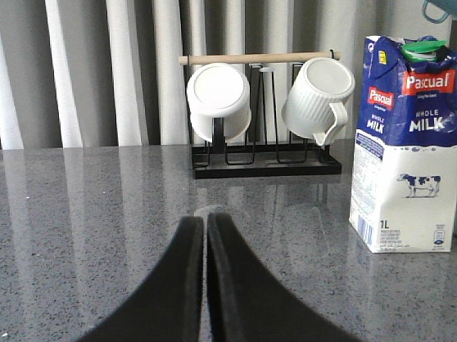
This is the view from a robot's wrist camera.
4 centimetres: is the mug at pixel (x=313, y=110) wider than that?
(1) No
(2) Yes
2
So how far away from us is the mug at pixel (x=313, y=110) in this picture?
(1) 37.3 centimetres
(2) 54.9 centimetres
2
